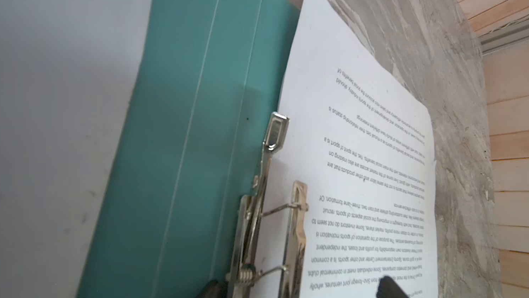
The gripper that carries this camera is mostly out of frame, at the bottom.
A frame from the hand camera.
From the end effector fingertips to the metal clip at (x=243, y=276) it is one inch.
